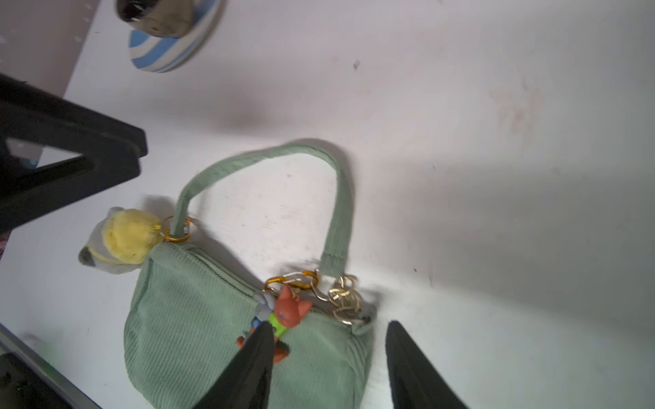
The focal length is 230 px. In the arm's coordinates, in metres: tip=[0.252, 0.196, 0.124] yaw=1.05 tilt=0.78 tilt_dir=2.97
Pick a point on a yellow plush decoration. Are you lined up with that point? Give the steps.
Yellow plush decoration: at (130, 230)
Spot straight below the gripper: (371, 298)
Error right in the image ≈ -0.255 m
Error up in the image ≈ 0.058 m
Image right, in the arm's axes = (cos(yaw), sin(yaw)) = (cos(1.05), sin(1.05)) = (0.498, 0.867)
Image up, in the arm's axes = (-sin(yaw), cos(yaw)) = (-0.867, 0.498)
Move = error right * image right + error up * image up = -0.255 * (0.498, 0.867) + 0.058 * (-0.867, 0.498) = (-0.177, -0.192) m
New position = tip + move = (0.252, 0.196) + (-0.177, -0.192) = (0.075, 0.004) m
Length of the move = sqrt((-0.177)^2 + (-0.192)^2) = 0.261 m
Lined up (within 0.02 m)? 0.261 >= 0.02, so no
